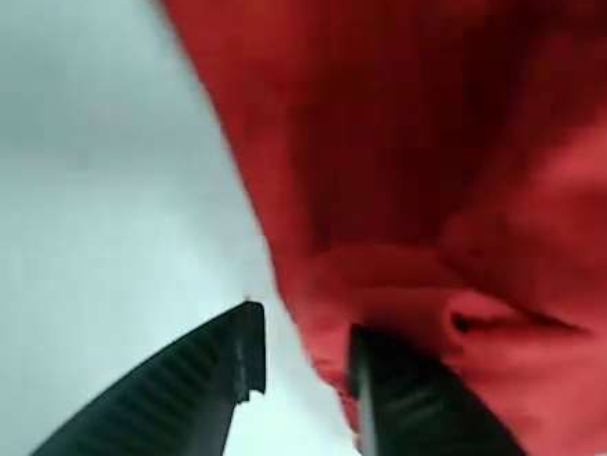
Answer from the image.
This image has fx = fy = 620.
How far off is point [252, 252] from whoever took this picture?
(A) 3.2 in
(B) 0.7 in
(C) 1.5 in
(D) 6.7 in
D
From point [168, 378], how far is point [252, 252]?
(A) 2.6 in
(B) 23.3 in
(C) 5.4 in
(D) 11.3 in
A
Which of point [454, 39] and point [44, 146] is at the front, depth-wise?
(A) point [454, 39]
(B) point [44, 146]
A
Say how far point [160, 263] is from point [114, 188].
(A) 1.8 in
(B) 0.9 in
B
